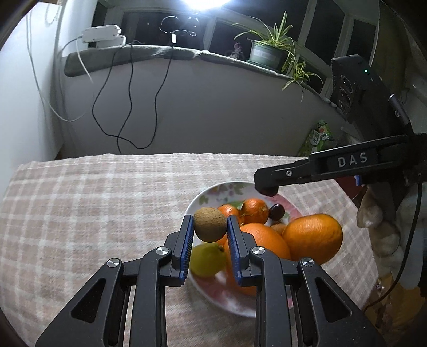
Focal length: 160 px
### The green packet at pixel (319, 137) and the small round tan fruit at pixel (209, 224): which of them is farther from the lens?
the green packet

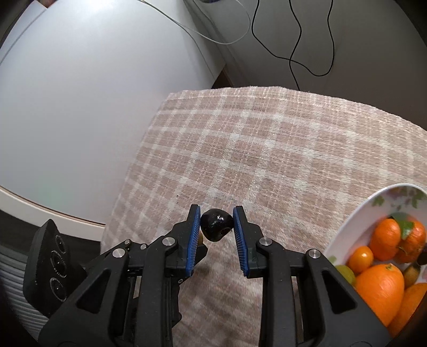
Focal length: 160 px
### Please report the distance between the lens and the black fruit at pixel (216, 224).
11.9 cm

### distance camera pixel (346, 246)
9.2 cm

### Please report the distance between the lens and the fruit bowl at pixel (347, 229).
9.3 cm

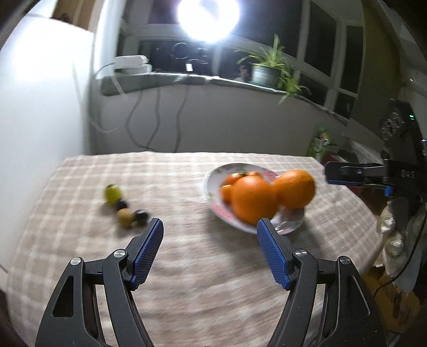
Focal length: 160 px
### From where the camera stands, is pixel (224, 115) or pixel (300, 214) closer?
pixel (300, 214)

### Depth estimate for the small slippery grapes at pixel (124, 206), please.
22.3 cm

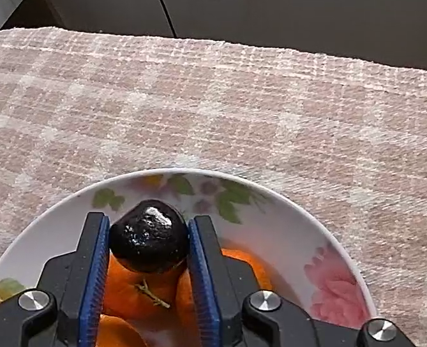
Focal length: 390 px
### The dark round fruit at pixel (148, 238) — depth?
11.4 cm

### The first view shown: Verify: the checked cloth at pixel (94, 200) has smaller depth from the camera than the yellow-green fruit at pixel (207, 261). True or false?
false

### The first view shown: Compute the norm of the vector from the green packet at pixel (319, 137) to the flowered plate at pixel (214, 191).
83.8 cm

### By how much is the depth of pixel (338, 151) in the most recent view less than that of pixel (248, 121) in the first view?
42.2 cm

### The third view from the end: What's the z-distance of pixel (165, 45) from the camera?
31.1 cm

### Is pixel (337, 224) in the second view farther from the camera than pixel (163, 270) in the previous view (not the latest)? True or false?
false

